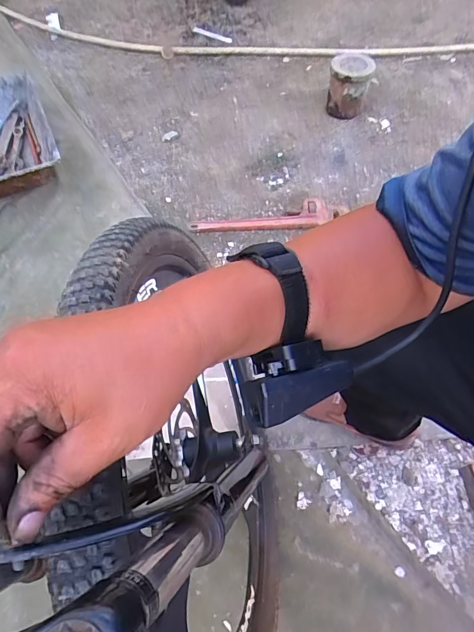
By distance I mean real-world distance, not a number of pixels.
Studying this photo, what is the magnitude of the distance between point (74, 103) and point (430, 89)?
1096mm

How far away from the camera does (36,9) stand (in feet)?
5.267

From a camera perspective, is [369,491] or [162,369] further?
[369,491]

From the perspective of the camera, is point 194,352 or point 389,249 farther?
point 389,249

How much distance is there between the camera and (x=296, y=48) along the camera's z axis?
4.535 feet

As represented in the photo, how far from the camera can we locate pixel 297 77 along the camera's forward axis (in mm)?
1302

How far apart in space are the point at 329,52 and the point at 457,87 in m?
0.410

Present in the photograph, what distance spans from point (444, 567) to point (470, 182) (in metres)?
0.660

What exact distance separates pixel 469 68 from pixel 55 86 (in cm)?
131.7

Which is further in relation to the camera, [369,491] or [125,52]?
[125,52]

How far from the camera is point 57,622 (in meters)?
0.135

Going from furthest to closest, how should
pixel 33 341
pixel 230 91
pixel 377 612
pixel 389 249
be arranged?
1. pixel 230 91
2. pixel 377 612
3. pixel 389 249
4. pixel 33 341

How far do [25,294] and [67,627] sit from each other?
0.910m

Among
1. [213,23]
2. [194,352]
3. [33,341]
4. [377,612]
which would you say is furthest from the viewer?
[213,23]

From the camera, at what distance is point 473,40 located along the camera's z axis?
4.603 ft

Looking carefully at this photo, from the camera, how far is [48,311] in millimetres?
900

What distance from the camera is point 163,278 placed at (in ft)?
1.537

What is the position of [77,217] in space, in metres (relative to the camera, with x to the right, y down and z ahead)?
(-0.410, -0.252, 1.071)

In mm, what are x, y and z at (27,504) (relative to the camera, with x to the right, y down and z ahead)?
(-94, 85, 182)

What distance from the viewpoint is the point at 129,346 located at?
0.188 m

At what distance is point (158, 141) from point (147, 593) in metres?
1.251

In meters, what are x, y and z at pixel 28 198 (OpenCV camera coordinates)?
(-0.545, -0.305, 1.089)

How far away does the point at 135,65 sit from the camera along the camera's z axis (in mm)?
1402
